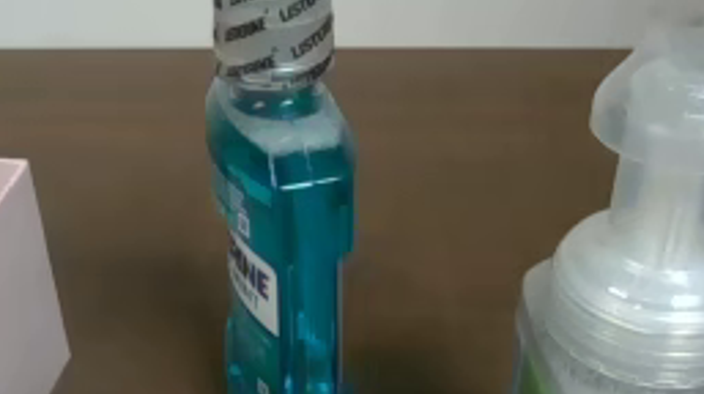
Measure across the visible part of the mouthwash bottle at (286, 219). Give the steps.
True span ≈ 3.5 cm
Endpoints: (227, 224), (350, 215)
Span in the image = √((350 − 227)² + (224 − 215)²) = 123 px
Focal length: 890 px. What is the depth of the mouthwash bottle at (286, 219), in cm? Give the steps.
Depth = focal length × true span ÷ span in the image = 890 × 3.5 ÷ 123 = 25.3 cm
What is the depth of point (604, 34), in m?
0.597
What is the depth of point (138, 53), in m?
0.643
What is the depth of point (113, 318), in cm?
38.2
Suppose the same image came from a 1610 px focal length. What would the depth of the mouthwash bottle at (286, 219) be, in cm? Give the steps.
Depth = focal length × true span ÷ span in the image = 1610 × 3.5 ÷ 123 = 45.8 cm
